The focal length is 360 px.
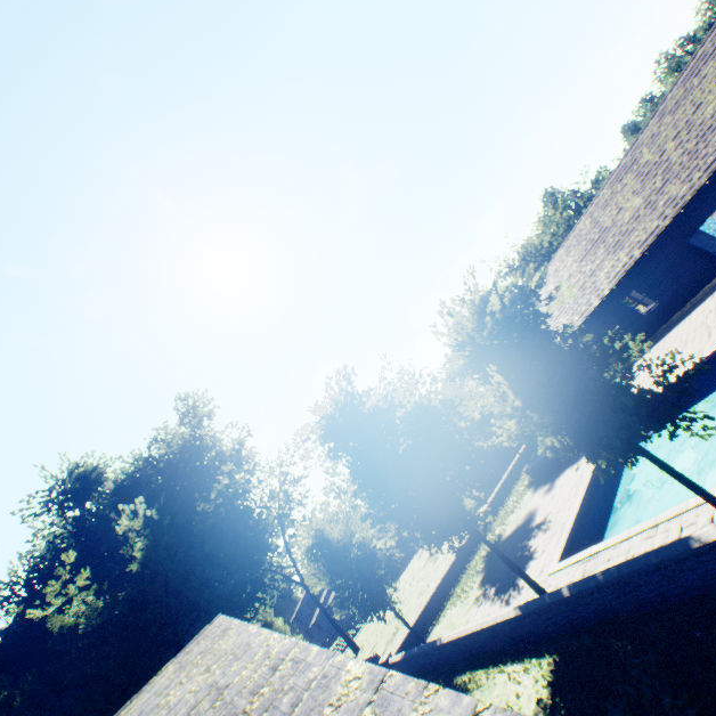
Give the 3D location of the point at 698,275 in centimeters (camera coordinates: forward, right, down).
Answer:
(1940, 1808, -437)

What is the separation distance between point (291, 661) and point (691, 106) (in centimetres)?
2886

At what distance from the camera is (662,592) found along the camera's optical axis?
252 inches

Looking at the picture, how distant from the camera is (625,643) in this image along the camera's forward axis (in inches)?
261

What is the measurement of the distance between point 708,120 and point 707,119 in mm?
116

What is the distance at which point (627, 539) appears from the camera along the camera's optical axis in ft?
29.4

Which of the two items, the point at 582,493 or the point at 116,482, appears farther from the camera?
the point at 116,482

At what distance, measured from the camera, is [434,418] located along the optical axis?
10.6 m

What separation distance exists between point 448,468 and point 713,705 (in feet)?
20.9

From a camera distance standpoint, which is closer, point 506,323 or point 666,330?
point 506,323

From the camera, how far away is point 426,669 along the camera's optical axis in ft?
46.6

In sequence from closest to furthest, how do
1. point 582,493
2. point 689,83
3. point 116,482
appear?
point 582,493, point 689,83, point 116,482

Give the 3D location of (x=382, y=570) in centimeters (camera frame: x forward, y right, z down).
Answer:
(1760, 119, 1031)

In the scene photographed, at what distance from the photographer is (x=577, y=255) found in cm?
2552

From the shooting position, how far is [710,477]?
12.4 m

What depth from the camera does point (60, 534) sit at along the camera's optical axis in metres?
40.0

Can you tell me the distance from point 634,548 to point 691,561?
3.04 m

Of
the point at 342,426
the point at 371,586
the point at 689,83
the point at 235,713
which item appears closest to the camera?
the point at 235,713

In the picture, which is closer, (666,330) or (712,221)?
(666,330)

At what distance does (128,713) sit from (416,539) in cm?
737

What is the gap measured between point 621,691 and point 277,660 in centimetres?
628

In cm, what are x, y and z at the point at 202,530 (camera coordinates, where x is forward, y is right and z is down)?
(3211, -1374, 1528)

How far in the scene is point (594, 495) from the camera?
13.5 m
